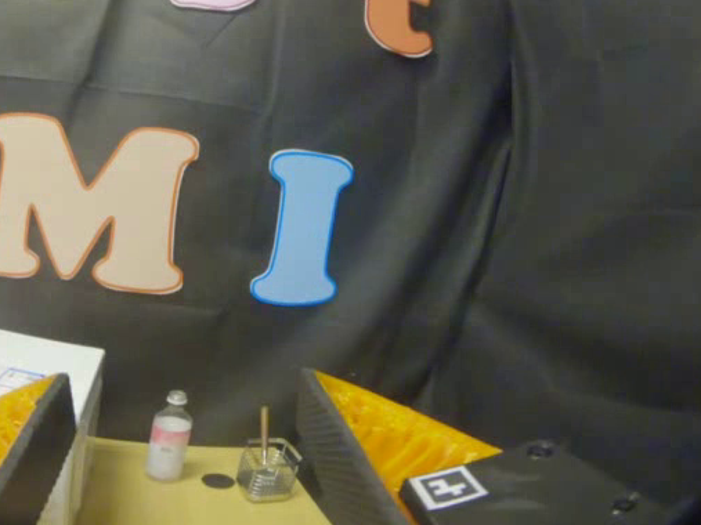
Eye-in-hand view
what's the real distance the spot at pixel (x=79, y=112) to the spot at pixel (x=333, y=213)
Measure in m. Approximately 0.501 m
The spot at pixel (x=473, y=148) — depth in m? Approximately 0.898 m
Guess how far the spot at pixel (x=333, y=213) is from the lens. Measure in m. Approximately 0.808 m
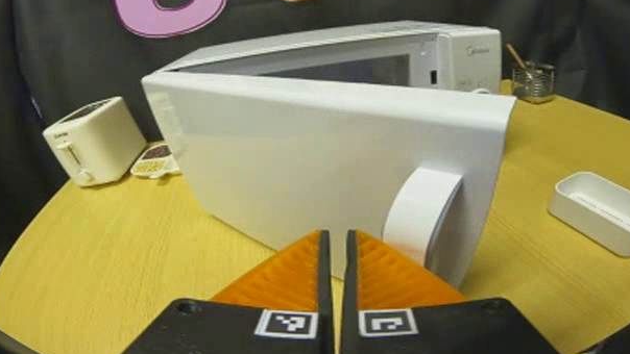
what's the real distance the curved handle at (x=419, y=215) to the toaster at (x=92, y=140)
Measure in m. Approximately 0.579 m
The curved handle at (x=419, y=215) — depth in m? Approximately 0.140 m
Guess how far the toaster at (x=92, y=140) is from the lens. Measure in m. Approximately 0.501 m
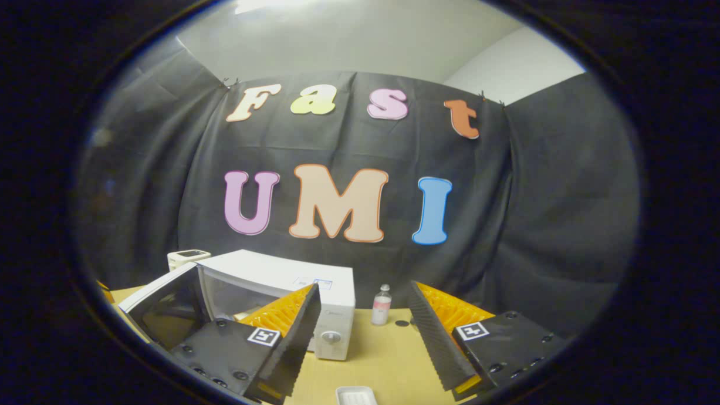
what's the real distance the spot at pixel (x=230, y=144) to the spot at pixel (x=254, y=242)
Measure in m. Approximately 0.543 m
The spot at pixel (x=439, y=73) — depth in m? Approximately 1.524 m
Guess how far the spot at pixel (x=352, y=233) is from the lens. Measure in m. Approximately 0.706 m
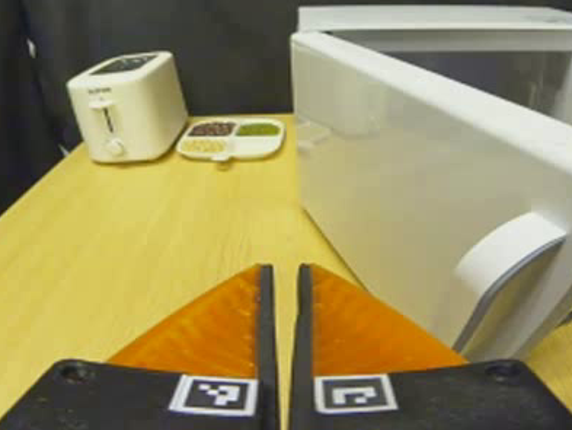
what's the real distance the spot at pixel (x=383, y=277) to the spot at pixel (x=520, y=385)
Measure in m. Approximately 0.252 m
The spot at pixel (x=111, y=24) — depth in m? Approximately 0.723 m
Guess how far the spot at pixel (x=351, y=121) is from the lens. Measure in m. Approximately 0.318 m
